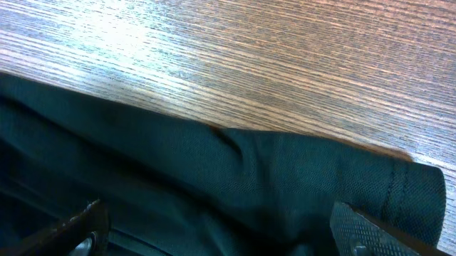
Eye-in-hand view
[request] Can you confirm the jaws are lined up with the dark fabric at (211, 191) to within 1.1 centimetres? Write 1 for yes and 0 for no.
[reply] 0
[request] Would a 7 centimetres advance of the TCP along its approach vector fall short of the dark fabric? Write 1 for yes and 0 for no.
[reply] 0
